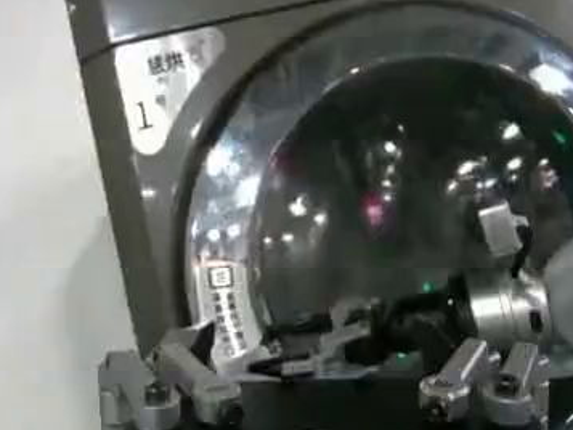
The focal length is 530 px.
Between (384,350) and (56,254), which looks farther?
(56,254)

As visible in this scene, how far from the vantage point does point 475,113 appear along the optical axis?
1.929 feet

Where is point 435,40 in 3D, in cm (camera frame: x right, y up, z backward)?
(16.3, 19.0, -57.0)

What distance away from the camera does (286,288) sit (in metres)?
0.561

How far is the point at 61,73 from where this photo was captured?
1.198 meters

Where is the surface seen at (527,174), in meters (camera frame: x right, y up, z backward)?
(0.274, 0.047, -0.597)

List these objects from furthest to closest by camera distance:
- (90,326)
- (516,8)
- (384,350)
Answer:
(90,326) → (516,8) → (384,350)

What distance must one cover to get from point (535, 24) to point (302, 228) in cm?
35.0

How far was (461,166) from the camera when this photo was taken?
594mm

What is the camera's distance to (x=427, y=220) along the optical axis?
591 millimetres

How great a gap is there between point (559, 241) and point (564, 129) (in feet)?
0.414

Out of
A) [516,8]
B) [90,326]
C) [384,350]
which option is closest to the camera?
[384,350]

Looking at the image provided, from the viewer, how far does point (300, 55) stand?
1.815 ft

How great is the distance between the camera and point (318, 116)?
0.560 m

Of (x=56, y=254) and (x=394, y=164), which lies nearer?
(x=394, y=164)

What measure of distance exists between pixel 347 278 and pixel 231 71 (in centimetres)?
25.2

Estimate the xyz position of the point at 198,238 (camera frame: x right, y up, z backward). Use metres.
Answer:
(-0.088, -0.023, -0.535)

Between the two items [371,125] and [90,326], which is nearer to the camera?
[371,125]

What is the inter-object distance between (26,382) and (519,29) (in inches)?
44.15

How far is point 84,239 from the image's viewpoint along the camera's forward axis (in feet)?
3.832

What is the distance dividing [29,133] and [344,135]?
87.8 cm

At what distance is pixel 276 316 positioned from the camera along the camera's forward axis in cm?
55.3

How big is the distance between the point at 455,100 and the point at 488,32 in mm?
82
